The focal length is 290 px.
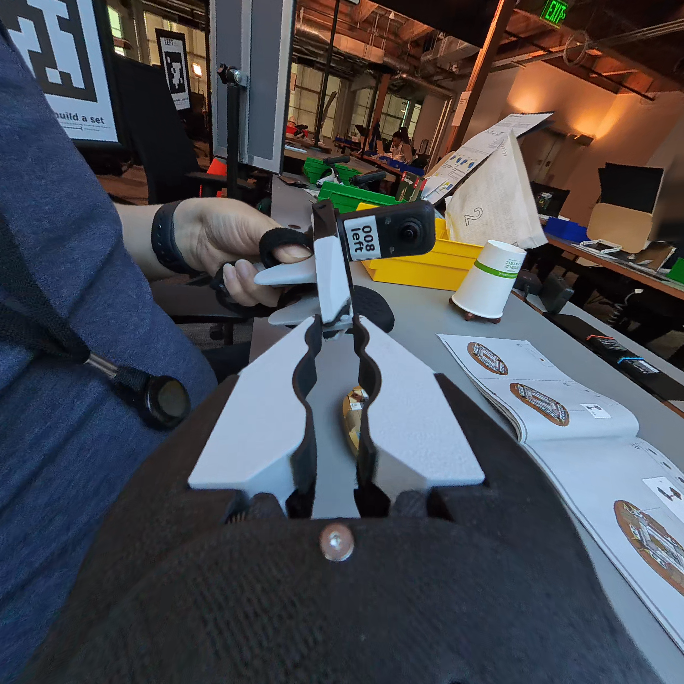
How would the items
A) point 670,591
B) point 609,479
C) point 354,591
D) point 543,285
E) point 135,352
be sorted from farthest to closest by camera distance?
point 543,285
point 609,479
point 670,591
point 135,352
point 354,591

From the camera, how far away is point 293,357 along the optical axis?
0.103 meters

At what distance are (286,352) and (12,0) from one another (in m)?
0.795

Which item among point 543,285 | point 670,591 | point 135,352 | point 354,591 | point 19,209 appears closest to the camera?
point 354,591

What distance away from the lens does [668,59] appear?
4401 millimetres

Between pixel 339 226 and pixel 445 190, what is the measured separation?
105.4 centimetres

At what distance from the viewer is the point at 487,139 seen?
1.090m

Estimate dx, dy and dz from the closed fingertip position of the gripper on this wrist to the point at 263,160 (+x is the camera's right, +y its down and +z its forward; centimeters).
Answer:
(-17.5, -39.2, 48.9)

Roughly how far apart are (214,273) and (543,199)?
3.010m

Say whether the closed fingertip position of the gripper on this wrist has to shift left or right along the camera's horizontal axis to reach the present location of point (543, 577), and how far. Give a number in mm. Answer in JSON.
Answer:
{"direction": "right", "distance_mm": 36}

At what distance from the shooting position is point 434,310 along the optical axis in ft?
1.691

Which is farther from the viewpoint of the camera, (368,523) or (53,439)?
(53,439)

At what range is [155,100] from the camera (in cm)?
115.2

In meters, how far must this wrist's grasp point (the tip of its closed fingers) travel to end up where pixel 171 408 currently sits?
0.123

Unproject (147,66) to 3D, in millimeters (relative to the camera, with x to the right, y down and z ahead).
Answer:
(-770, -1089, 1135)

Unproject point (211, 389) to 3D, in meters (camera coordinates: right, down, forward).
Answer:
(-0.115, 0.042, 0.253)

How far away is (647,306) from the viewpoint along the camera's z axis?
1440 millimetres

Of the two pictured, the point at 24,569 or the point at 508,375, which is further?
the point at 508,375

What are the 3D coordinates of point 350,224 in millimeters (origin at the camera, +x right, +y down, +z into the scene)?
(8, -108, 264)

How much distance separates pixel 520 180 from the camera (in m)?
0.553

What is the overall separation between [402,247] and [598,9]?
683.5 centimetres

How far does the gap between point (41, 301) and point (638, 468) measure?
1.627 feet

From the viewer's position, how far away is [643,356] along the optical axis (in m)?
0.541

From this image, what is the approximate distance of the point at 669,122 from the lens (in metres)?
4.692

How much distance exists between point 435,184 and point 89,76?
1069 millimetres

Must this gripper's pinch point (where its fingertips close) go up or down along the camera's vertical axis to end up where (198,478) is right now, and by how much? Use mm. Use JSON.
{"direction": "down", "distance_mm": 44}

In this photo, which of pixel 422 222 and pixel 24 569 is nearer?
pixel 24 569
